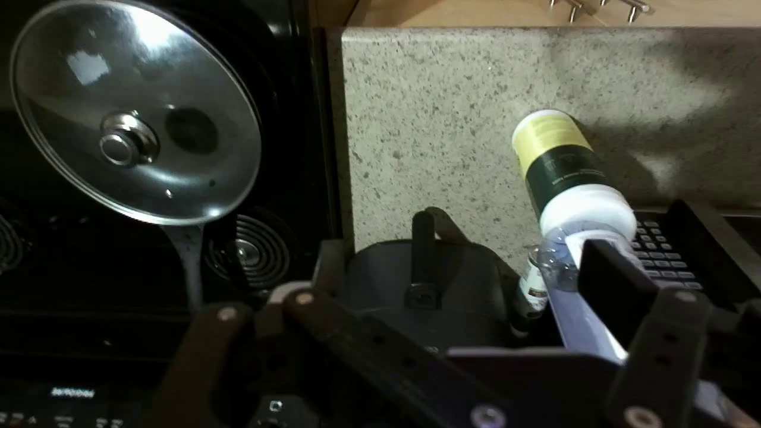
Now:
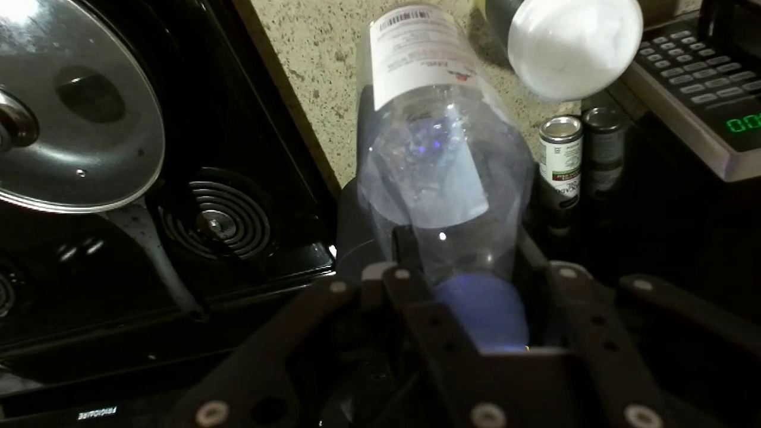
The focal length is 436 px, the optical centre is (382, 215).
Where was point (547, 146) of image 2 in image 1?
[532, 267]
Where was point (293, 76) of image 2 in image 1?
[354, 157]
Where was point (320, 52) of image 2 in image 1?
[382, 147]
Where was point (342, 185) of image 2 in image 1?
[359, 247]
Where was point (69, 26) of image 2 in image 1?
[216, 89]
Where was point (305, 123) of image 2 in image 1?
[348, 193]
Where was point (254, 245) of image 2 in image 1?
[268, 277]
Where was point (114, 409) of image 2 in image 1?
[90, 392]
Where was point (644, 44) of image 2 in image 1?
hidden
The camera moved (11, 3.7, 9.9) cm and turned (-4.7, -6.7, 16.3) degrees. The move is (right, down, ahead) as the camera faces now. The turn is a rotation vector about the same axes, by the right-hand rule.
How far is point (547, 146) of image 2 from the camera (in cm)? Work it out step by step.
Match in image 1: (532, 267)
Lens distortion: small
Corrected for the turn = (532, 267) rotated by (4.7, 6.7, -16.3) degrees = (595, 180)
Parallax in x = 595 - 547 = 48 px
Pixels from centre = 595 - 382 = 213 px
Depth = (focal length × move right - pixels from centre × move ahead) / parallax = (436 × 11 - 213 × 9.9) / 48 = (4796 - 2108.7) / 48 = 2687.3 / 48 = 56.0 cm
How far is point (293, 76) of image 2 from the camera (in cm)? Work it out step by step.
Match in image 1: (354, 157)
Lens distortion: small
Corrected for the turn = (354, 157) rotated by (4.7, 6.7, -16.3) degrees = (384, 124)
Parallax in x = 384 - 293 = 91 px
Pixels from centre = 384 - 382 = 2 px
Depth = (focal length × move right - pixels from centre × move ahead) / parallax = (436 × 11 - 2 × 9.9) / 91 = (4796 - 19.8) / 91 = 4776.2 / 91 = 52.5 cm
